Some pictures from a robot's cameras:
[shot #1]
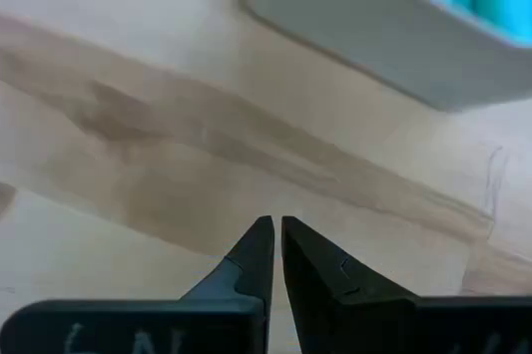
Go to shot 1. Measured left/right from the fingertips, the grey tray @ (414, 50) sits 4.1 cm to the right.
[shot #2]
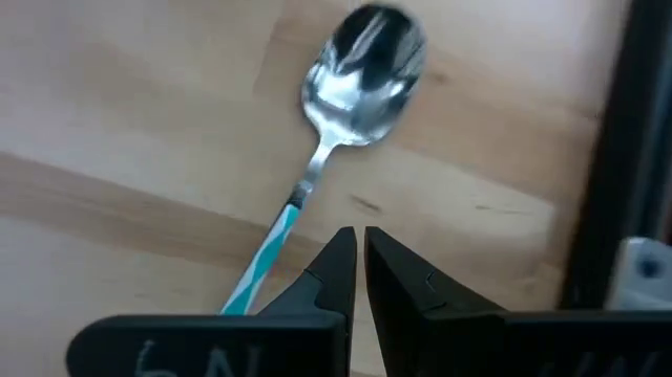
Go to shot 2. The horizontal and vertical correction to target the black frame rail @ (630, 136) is 11.6 cm to the right and 2.5 cm up.
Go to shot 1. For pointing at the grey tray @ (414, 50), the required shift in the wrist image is up.
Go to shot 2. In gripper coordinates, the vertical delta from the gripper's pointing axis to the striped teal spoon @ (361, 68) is 5.2 cm up.
